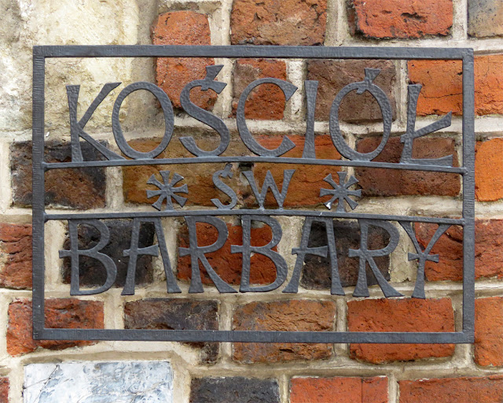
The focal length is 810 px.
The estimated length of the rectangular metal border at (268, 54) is 54.2 cm.
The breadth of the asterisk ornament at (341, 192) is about 5.1 cm.
